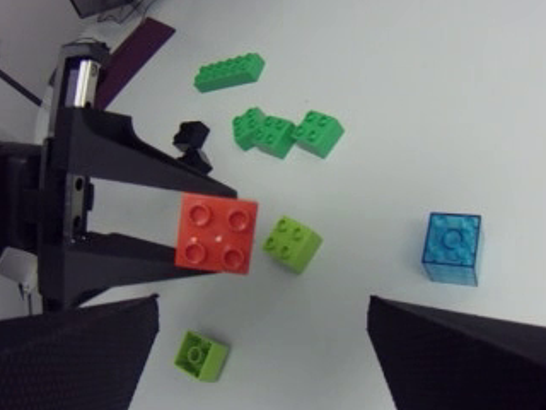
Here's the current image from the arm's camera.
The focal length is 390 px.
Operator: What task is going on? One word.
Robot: Grasping
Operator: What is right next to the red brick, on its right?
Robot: A lime green brick
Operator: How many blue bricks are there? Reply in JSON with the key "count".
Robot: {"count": 1}
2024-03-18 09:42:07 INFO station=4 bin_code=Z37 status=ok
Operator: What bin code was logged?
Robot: The logged bin code is Z37.
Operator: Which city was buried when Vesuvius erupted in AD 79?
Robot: Pompeii was buried by the eruption of Vesuvius in AD 79.
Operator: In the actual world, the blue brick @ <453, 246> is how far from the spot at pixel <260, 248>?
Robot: 0.166 m.
